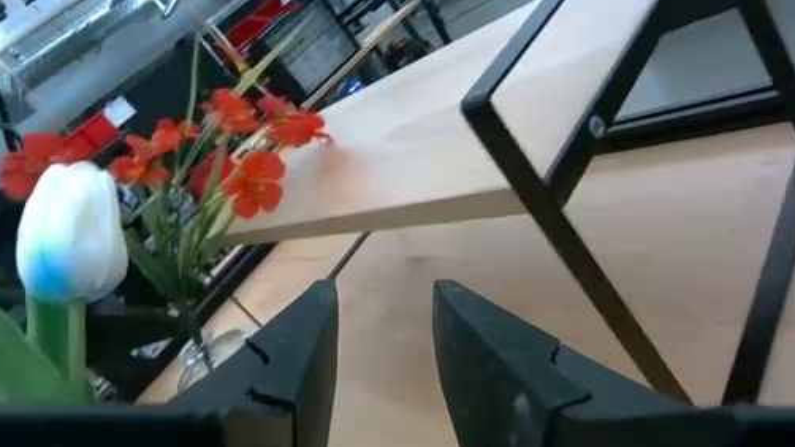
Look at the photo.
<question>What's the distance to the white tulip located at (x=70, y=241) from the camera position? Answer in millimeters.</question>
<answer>159 mm</answer>
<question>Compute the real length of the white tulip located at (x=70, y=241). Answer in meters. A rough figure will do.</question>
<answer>0.04 m</answer>
